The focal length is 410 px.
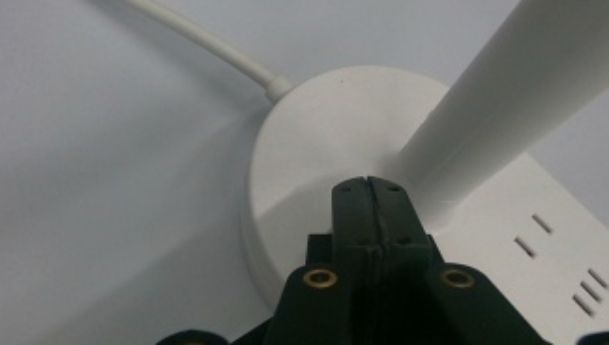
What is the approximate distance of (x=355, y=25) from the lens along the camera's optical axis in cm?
20.4

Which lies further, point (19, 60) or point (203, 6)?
point (203, 6)

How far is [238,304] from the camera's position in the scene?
0.127 m

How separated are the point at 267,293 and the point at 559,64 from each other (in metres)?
0.094

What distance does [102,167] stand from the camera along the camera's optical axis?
0.139 meters

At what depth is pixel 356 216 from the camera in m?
0.086

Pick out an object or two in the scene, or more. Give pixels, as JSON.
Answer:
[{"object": "white round cord", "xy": [165, 19]}]

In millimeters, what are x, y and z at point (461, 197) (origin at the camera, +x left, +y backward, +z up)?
(-36, -90, -6)

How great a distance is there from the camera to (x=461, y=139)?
8.0 centimetres

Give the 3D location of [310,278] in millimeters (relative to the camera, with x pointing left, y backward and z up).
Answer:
(-1, -71, -19)

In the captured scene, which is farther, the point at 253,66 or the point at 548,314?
the point at 253,66

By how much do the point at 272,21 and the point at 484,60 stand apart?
0.133 metres

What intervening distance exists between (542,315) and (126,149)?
14.4 cm

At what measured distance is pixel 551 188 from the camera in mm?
140

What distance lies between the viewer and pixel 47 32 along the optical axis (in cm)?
16.0

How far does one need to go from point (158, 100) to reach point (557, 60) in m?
0.132

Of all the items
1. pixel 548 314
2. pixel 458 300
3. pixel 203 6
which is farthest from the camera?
pixel 203 6

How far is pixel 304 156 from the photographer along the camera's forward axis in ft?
0.404
